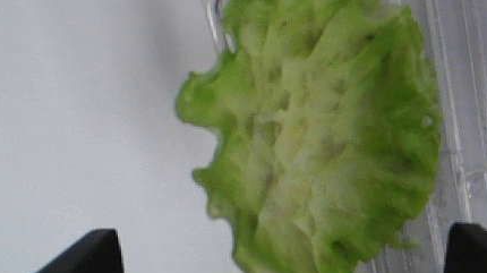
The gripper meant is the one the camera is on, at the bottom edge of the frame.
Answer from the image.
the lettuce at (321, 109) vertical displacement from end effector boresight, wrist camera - 18 millimeters up
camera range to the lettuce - 162 millimeters
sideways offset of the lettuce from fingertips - 12 millimeters to the right
